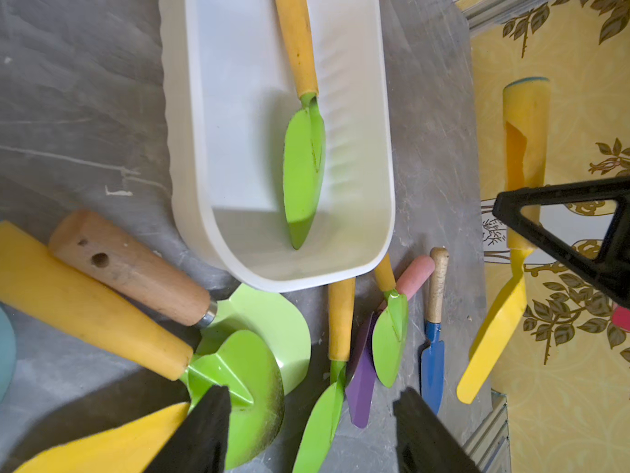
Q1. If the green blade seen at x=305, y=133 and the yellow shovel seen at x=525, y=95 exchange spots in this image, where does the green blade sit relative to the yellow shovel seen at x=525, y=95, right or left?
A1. Right

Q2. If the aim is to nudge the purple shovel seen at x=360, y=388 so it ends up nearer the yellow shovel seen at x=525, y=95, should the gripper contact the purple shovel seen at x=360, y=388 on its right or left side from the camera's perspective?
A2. Left

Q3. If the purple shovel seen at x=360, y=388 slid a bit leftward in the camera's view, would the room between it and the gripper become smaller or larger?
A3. Smaller

